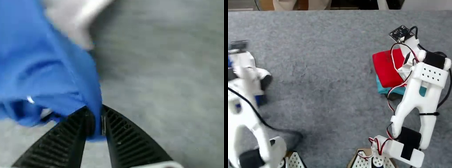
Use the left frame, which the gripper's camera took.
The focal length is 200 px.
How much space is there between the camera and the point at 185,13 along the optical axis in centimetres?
20.6

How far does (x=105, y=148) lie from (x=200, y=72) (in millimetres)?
139

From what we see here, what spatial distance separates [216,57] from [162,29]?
64mm

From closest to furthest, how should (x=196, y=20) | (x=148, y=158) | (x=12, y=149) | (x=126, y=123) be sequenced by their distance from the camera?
1. (x=148, y=158)
2. (x=126, y=123)
3. (x=196, y=20)
4. (x=12, y=149)

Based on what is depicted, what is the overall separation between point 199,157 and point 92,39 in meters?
0.183

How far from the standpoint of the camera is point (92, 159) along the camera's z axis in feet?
0.820

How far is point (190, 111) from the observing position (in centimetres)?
23.0

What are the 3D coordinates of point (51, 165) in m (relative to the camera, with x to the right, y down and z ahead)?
(-0.024, 0.033, 0.082)

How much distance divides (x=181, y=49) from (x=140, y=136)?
0.144m

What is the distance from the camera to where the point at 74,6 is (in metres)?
0.192

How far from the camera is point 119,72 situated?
224 millimetres

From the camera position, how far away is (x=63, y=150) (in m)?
0.091

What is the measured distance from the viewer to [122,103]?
23.2cm

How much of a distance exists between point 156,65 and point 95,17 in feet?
0.272

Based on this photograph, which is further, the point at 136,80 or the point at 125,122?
the point at 136,80

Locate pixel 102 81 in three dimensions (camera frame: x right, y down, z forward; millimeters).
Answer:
(-11, -3, 227)

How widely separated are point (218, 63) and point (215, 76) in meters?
0.014

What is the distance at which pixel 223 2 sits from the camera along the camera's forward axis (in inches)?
7.94

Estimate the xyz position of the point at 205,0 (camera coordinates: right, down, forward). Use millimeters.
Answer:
(93, -83, 202)

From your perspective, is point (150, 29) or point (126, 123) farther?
point (150, 29)

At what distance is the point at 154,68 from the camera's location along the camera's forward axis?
0.221 m

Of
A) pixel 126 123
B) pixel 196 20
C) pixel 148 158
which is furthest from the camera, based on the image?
pixel 196 20

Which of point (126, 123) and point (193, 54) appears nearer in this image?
point (126, 123)
